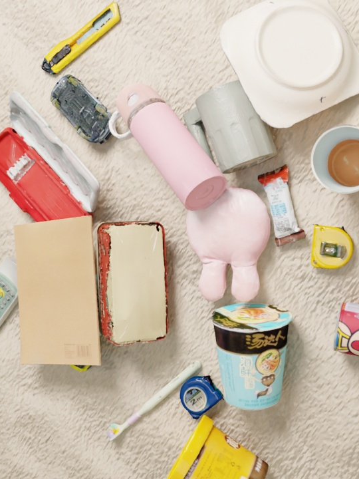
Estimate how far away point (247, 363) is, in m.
0.763
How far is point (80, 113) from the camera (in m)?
0.880
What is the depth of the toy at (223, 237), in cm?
83.6
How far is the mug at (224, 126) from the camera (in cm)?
82.2
